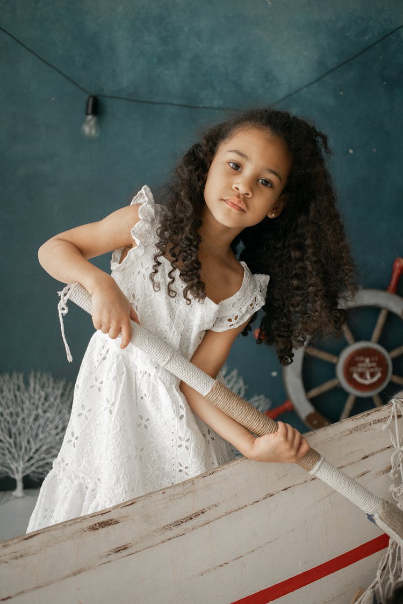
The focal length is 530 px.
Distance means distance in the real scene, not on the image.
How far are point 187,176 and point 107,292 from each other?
326 mm

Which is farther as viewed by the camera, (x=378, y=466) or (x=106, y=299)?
(x=378, y=466)

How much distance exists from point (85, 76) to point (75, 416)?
4.15ft

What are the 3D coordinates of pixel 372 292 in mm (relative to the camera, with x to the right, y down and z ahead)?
(682, -36, 2119)

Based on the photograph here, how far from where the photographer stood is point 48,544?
2.57 feet

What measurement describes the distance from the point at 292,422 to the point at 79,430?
1326 mm

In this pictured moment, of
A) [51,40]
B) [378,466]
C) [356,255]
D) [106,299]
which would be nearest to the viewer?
[106,299]

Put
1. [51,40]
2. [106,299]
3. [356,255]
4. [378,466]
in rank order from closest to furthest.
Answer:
1. [106,299]
2. [378,466]
3. [51,40]
4. [356,255]

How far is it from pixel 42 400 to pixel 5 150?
0.89 m

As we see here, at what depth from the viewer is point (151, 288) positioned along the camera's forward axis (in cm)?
105

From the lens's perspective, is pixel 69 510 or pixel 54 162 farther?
pixel 54 162

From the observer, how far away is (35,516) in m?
1.11

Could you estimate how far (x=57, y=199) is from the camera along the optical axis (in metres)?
1.88

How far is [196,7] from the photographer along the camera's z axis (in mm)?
1883

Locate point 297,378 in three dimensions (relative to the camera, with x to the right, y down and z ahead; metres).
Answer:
(0.39, 0.31, 2.14)

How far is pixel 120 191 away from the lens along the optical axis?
1.92 m

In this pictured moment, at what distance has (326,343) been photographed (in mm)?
2172

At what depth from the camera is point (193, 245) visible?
1035mm

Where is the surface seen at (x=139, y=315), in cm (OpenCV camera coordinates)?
(-12, 3, 106)

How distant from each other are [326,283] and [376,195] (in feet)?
3.64

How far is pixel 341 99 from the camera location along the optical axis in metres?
2.07

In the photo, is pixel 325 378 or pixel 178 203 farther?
pixel 325 378

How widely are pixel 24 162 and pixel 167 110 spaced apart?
1.77 ft
